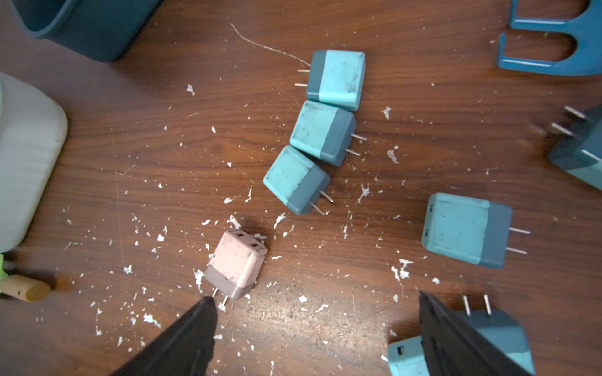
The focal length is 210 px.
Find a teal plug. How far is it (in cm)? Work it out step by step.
Position in the image: (295, 179)
Opposite edges: (285, 204), (316, 165)
Size in pixels = √((316 − 285)² + (204 − 165)²) = 50 px
Real size ≈ 4.1 cm
Distance from the camera = focal length × real size / size in pixels = 210 × 4.1 / 50 = 17.2 cm
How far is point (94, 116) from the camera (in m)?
0.297
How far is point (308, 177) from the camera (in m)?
0.177
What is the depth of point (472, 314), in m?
0.154
